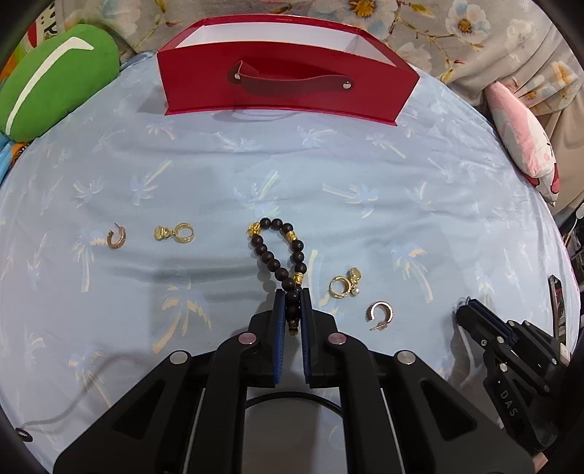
**Question:** Is the surface at (x=430, y=171) nearer to the camera than the red box near (x=284, y=87), or the other way round?
**Answer:** Weighing the red box near (x=284, y=87) against the surface at (x=430, y=171) for camera distance, the nearer is the red box near (x=284, y=87).

**Question:** If you measured from the camera, how much farther would the surface at (x=319, y=202) be than the surface at (x=365, y=341)? Roughly is fine.
**Answer:** The surface at (x=319, y=202) is farther from the camera than the surface at (x=365, y=341) by 2 in.

**Question:** What's the camera depth reading for the surface at (x=229, y=322)? Roughly is fine.
**Answer:** Relative to the camera, the surface at (x=229, y=322) sits at a depth of 5 in.

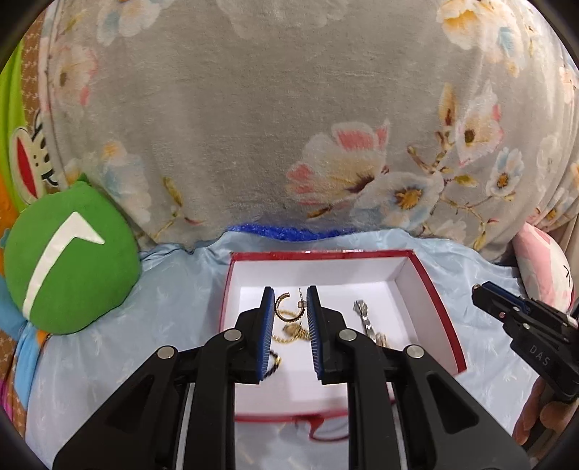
**Question:** Is the grey floral blanket near (x=253, y=127) nearer to the camera than the light blue cloth near (x=174, y=289), or the other way round?
**Answer:** Weighing the light blue cloth near (x=174, y=289) against the grey floral blanket near (x=253, y=127) for camera distance, the nearer is the grey floral blanket.

**Question:** If you measured from the camera, how much farther would the surface at (x=376, y=205) be than the surface at (x=185, y=354)? Roughly is fine.
**Answer:** The surface at (x=376, y=205) is farther from the camera than the surface at (x=185, y=354) by 15 in.

**Question:** What's the camera depth reading for the surface at (x=304, y=95)? Roughly is fine.
**Answer:** Relative to the camera, the surface at (x=304, y=95) sits at a depth of 11 in.

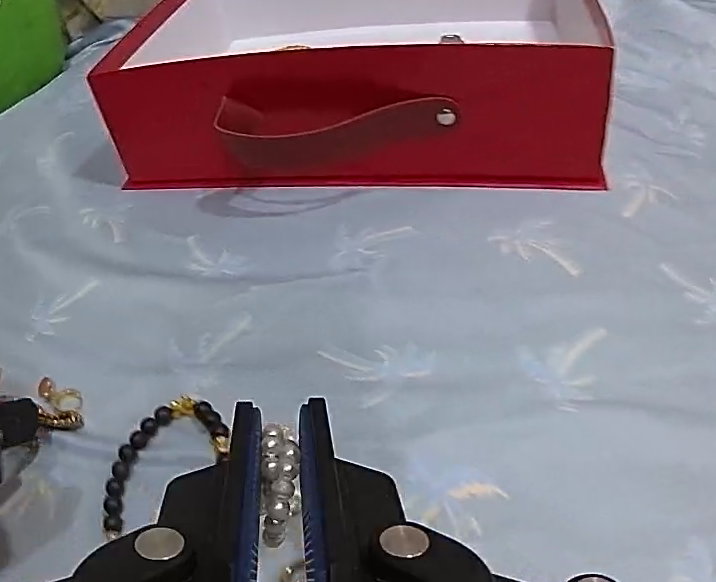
**Question:** Is the surface at (x=688, y=217) nearer to the camera than the surface at (x=539, y=34), or the other way round?
**Answer:** Weighing the surface at (x=539, y=34) against the surface at (x=688, y=217) for camera distance, the nearer is the surface at (x=688, y=217).

**Question:** If you measured from the camera, how much farther would the surface at (x=512, y=22) be than the surface at (x=230, y=475)? Roughly is fine.
**Answer:** The surface at (x=512, y=22) is farther from the camera than the surface at (x=230, y=475) by 17 in.

**Question:** What's the camera depth reading for the red drawer box near (x=359, y=67)? Roughly is fine.
**Answer:** Relative to the camera, the red drawer box near (x=359, y=67) sits at a depth of 13 in.

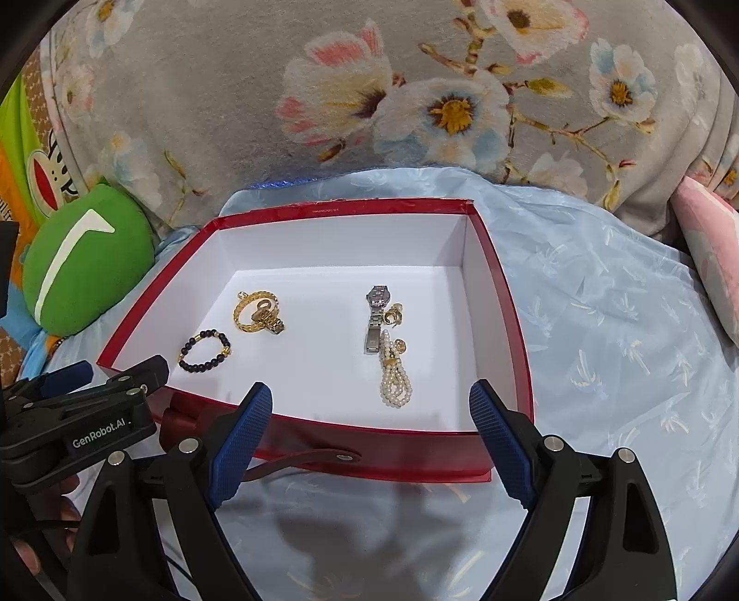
**Question:** Is the surface at (x=203, y=102) nearer to the camera than the surface at (x=596, y=426), or the other way round?
**Answer:** Weighing the surface at (x=596, y=426) against the surface at (x=203, y=102) for camera distance, the nearer is the surface at (x=596, y=426).

**Question:** What's the camera depth reading for the surface at (x=510, y=264)? Roughly is fine.
**Answer:** Relative to the camera, the surface at (x=510, y=264) sits at a depth of 13 in.

